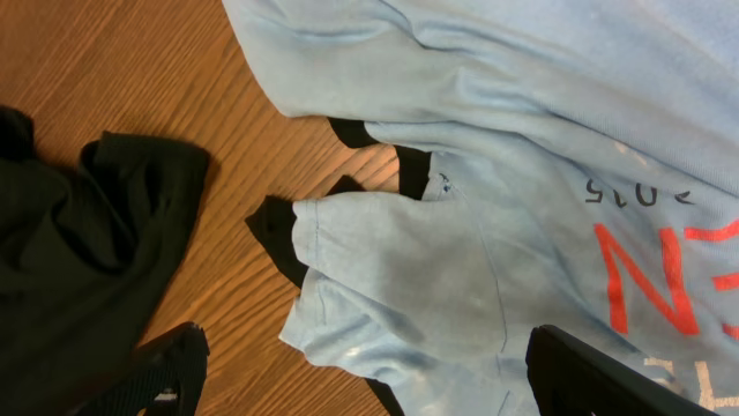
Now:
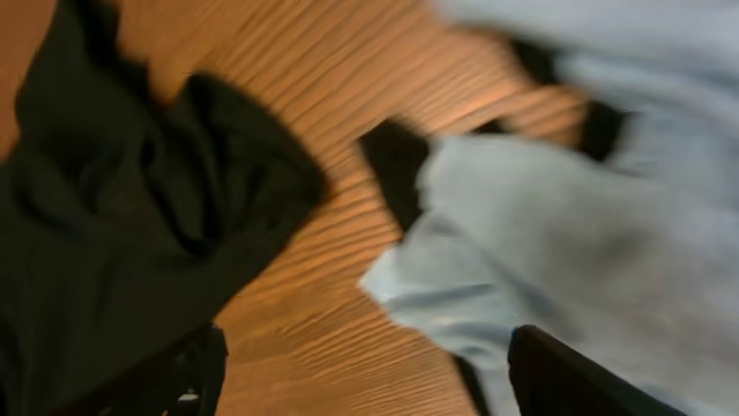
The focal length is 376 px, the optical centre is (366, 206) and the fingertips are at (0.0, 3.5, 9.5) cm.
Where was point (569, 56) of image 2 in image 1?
[362, 126]
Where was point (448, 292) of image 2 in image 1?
[346, 326]
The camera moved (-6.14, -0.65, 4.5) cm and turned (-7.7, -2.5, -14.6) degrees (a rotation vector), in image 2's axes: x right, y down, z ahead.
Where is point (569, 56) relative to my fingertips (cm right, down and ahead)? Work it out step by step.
Same point in image 1: (362, 126)
Lens distortion: small
Corrected for the turn = (362, 126) rotated by (7.7, 2.5, 14.6) degrees = (406, 75)
Disparity in x = 406 − 569 = -163 px
Pixels from centre = 406 − 366 = 40 px
Depth = (focal length × move right − pixels from centre × move ahead) / disparity = (376 × (-6.14) − 40 × 4.5) / (-163) = (-2308.64 − 180) / (-163) = -2488.64 / (-163) = 15.3 cm
Right of the camera ≈ 8.4 cm
Down from the camera ≈ -6.2 cm
Offset = (right, down, depth) − fingertips = (8.4, -6.2, 15.3) − (0.0, 3.5, 9.5) = (8.4, -9.7, 5.8) cm
Between the fingers? no
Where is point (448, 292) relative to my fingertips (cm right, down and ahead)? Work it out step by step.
Same point in image 1: (346, 326)
Lens distortion: small
Corrected for the turn = (346, 326) rotated by (7.7, 2.5, 14.6) degrees = (340, 266)
Disparity in x = 340 − 448 = -108 px
Pixels from centre = 340 − 366 = -26 px
Depth = (focal length × move right − pixels from centre × move ahead) / disparity = (376 × (-6.14) − (-26) × 4.5) / (-108) = (-2308.64 − (-117)) / (-108) = -2191.64 / (-108) = 20.3 cm
Right of the camera = (x − centre x) × depth / focal length = (448 − 366) × 20.3 / 376 = 4.4 cm
Down from the camera = (y − centre y) × depth / focal length = (292 − 206) × 20.3 / 376 = 4.6 cm
Offset = (right, down, depth) − fingertips = (4.4, 4.6, 20.3) − (0.0, 3.5, 9.5) = (4.4, 1.1, 10.8) cm
Between the fingers? no
